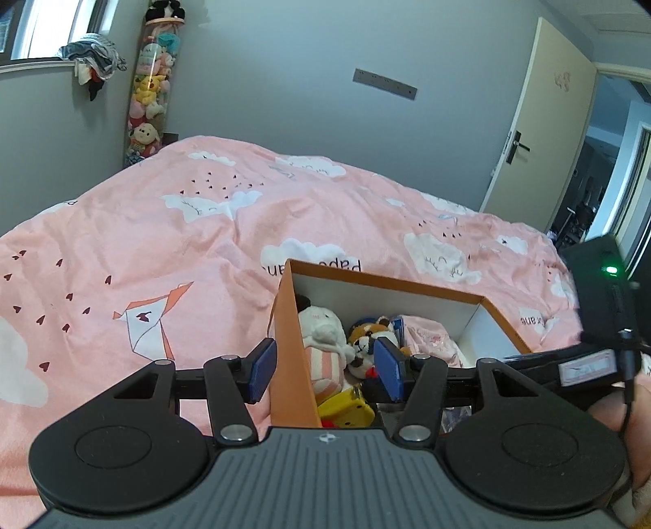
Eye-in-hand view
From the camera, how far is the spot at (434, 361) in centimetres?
9.8 centimeters
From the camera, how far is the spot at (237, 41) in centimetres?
143.5 centimeters
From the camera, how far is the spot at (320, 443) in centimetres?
5.7 centimeters
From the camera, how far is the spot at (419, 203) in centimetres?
101.9 centimeters
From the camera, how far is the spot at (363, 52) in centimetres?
152.5 centimeters
